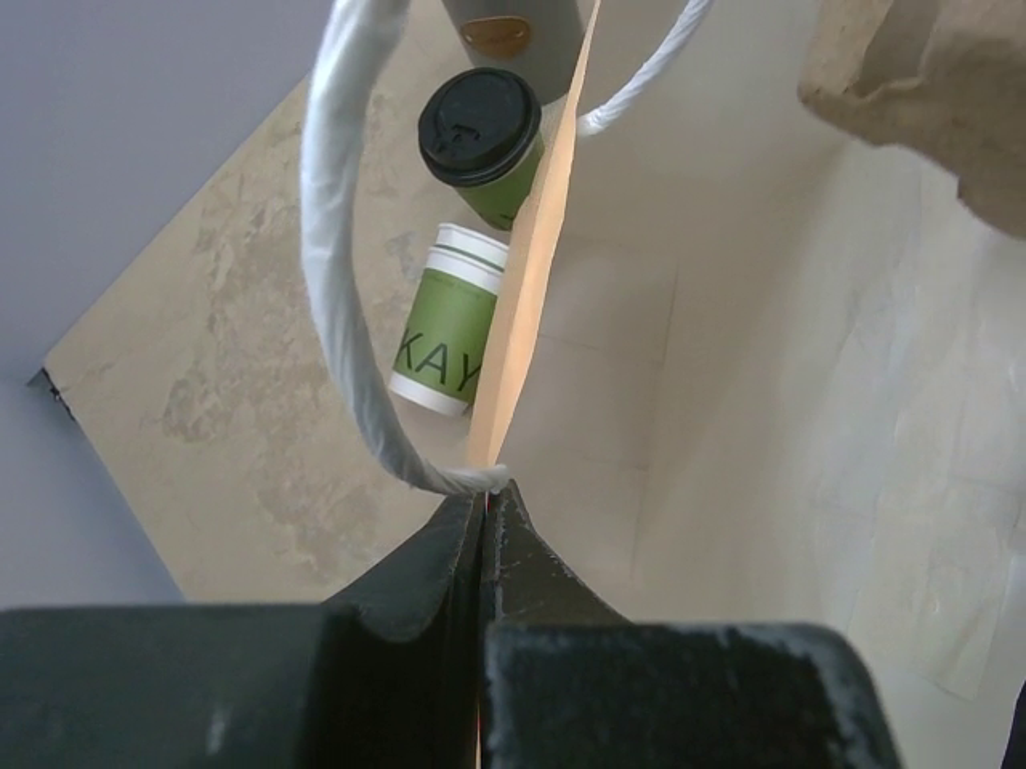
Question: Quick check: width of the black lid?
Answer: 4 inches

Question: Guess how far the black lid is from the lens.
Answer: 17 inches

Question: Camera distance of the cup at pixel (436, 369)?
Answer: 18 inches

